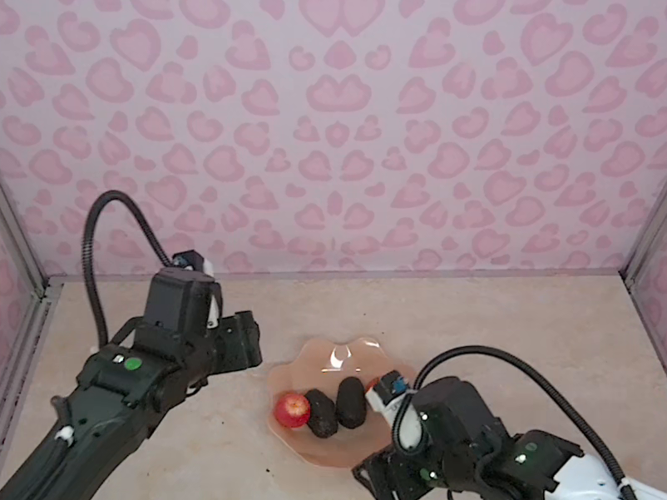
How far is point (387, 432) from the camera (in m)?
0.993
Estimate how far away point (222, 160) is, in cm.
106.7
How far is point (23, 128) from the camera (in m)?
1.018
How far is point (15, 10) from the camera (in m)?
0.887
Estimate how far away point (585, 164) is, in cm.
107.9
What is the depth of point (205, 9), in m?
0.890
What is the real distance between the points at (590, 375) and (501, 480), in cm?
58.7
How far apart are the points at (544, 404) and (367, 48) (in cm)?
60.4
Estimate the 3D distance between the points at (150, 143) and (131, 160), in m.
0.050
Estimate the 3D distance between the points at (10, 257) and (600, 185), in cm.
109.6
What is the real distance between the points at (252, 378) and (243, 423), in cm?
9.0
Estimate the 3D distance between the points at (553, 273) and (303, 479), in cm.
68.1
